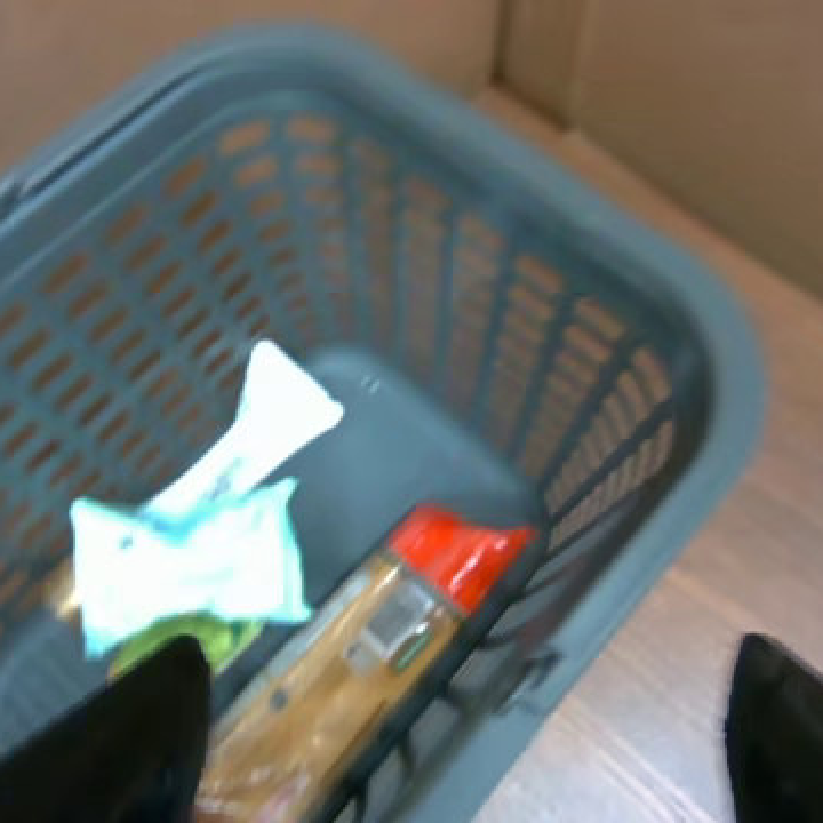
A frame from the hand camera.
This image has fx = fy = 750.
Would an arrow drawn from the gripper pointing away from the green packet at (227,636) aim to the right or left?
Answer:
Right
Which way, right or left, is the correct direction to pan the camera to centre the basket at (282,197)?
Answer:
Left
